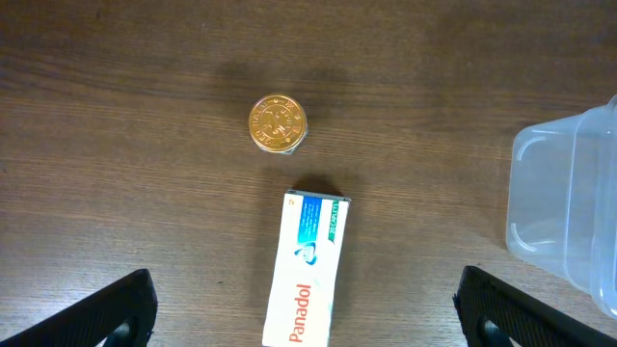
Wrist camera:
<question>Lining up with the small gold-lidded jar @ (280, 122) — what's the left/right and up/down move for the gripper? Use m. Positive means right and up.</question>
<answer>(-0.020, +0.010)</answer>
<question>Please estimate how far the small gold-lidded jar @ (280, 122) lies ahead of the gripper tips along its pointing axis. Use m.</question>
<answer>0.136</answer>
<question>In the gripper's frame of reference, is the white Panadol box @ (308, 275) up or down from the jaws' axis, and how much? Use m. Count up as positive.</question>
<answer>-0.097</answer>
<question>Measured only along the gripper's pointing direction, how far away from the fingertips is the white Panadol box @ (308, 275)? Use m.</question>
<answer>0.104</answer>
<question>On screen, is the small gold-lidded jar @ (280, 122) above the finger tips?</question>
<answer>yes</answer>
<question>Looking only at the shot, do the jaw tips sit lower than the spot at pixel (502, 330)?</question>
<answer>no</answer>
